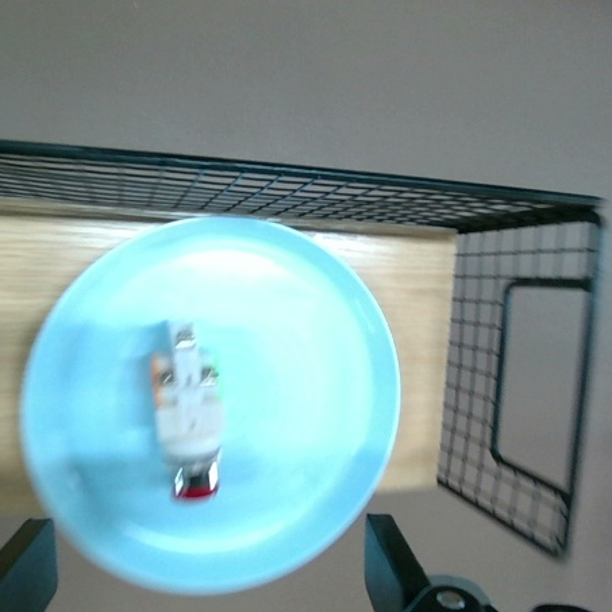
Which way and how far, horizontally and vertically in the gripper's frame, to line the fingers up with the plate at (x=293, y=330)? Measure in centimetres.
3.5cm right / 5.2cm up
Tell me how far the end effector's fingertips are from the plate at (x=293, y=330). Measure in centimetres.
~13.2cm
